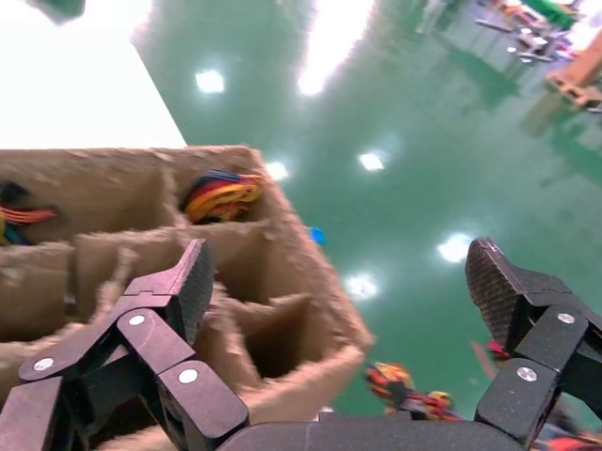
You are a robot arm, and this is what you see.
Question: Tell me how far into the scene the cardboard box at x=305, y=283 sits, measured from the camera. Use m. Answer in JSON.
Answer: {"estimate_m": 0.37}

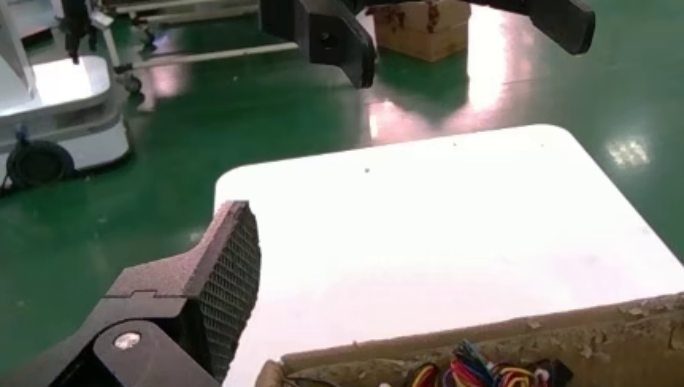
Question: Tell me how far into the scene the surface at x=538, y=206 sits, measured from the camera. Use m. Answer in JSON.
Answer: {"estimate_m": 0.87}

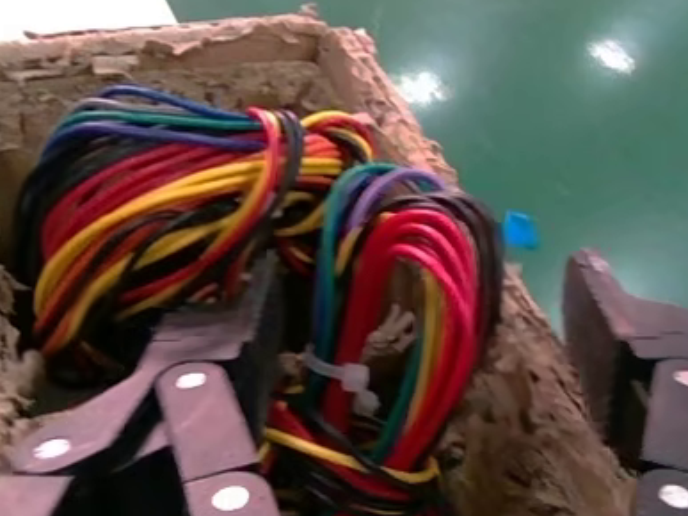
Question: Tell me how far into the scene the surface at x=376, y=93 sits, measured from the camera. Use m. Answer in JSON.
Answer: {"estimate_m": 0.18}

